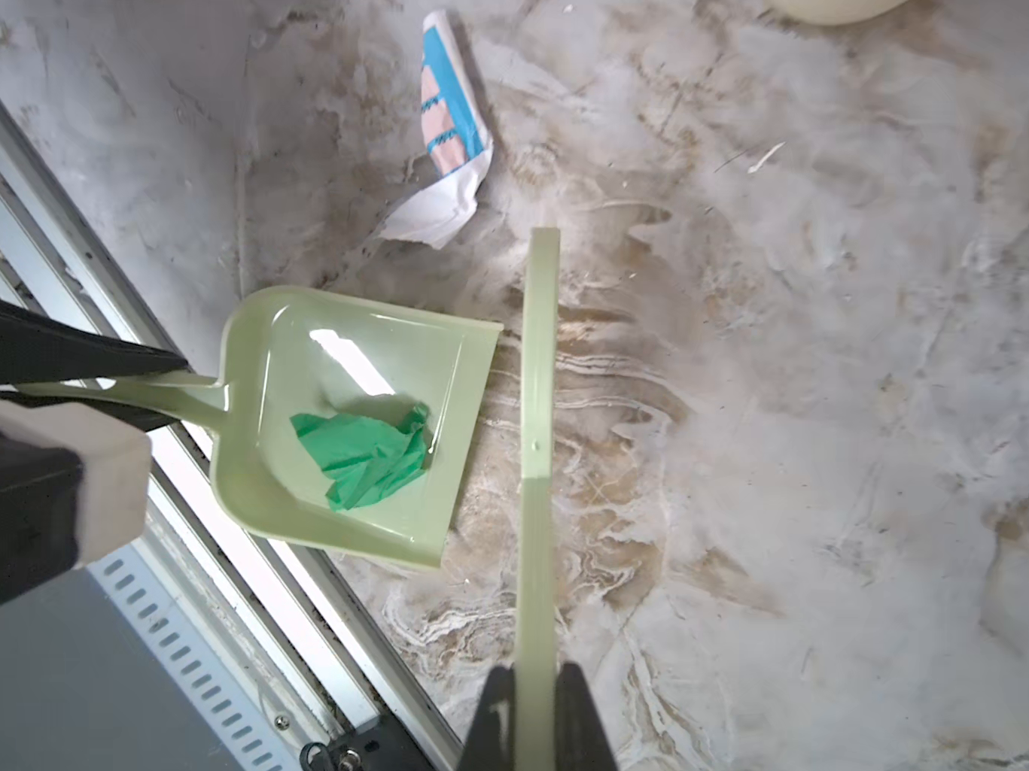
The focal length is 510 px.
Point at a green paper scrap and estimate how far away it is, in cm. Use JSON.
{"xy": [368, 453], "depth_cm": 23.8}
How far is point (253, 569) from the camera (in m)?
0.31
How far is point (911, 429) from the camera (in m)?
0.25
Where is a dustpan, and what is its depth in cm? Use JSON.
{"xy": [318, 353], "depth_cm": 24.6}
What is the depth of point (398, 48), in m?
0.24
